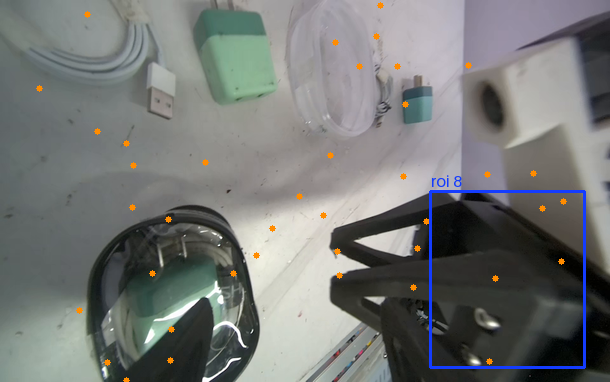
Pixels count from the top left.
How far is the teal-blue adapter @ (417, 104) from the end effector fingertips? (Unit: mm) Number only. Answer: 312
